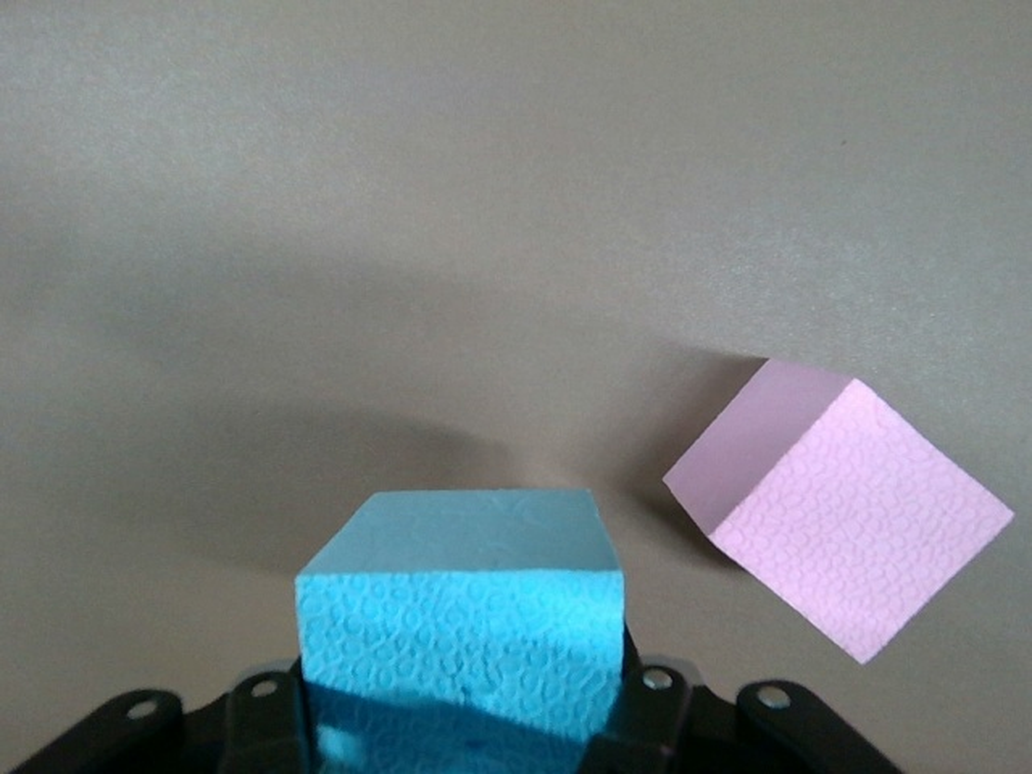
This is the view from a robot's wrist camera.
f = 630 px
(1) From the camera's viewpoint, would 'go right of the pink block @ (x=811, y=482)' be a good hint for finding the blue block @ (x=460, y=613)?
Solution: no
(2) Which of the blue block @ (x=460, y=613) or the pink block @ (x=811, y=482) would a right-to-left scan of the image pass over second?
Solution: the blue block
(3) Making a collage where they overlap and the real depth order is kept, which of the pink block @ (x=811, y=482) or the blue block @ (x=460, y=613) goes in front?
Solution: the blue block
(4) Suppose a lens blur is added that grows stronger with distance from the camera. Which of the pink block @ (x=811, y=482) or the blue block @ (x=460, y=613) would be more blurred?
Solution: the pink block
